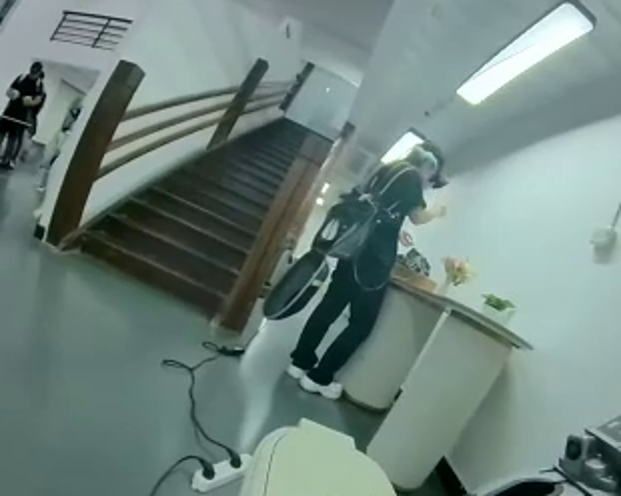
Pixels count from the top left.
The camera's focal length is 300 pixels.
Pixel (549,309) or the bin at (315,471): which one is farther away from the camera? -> Pixel (549,309)
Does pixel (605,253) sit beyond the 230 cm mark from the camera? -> No
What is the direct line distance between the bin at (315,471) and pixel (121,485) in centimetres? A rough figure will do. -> Roughly 60 cm
